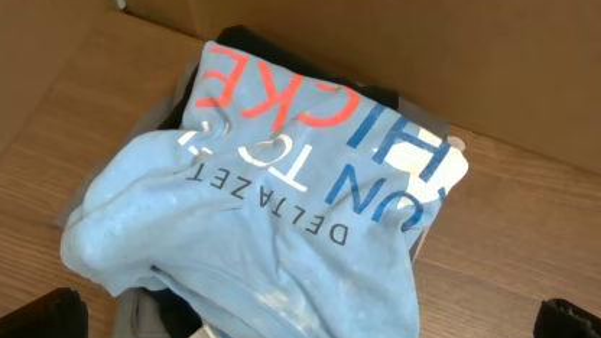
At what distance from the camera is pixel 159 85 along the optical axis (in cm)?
54.3

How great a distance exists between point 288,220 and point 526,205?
0.32 metres

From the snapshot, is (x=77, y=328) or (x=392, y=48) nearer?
(x=77, y=328)

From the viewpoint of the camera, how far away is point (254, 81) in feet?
1.17

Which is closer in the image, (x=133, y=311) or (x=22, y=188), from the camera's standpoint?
(x=133, y=311)

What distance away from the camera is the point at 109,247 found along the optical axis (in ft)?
1.04

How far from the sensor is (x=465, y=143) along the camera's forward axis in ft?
1.75

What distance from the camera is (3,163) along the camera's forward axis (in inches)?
19.42

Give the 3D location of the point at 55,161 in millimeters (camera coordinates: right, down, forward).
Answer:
(-257, -9, 498)

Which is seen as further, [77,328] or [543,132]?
[543,132]

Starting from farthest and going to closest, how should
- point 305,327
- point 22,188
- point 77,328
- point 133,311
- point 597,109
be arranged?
1. point 22,188
2. point 597,109
3. point 133,311
4. point 305,327
5. point 77,328

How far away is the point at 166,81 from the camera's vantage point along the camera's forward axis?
1.790 feet

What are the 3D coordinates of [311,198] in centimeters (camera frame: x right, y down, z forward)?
(0.7, 2.0, 31.7)

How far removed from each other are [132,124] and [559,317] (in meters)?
0.50

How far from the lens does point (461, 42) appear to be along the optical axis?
418 millimetres

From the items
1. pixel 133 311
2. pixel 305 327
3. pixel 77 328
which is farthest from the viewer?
pixel 133 311

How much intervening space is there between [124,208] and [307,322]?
0.465 feet

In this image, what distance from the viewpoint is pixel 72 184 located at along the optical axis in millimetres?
489

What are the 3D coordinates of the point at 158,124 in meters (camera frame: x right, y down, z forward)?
(-0.155, -0.048, 0.515)

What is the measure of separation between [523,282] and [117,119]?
1.521ft

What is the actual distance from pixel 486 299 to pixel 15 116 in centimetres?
51.8

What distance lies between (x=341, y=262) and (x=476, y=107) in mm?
280

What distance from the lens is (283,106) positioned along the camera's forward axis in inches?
13.69
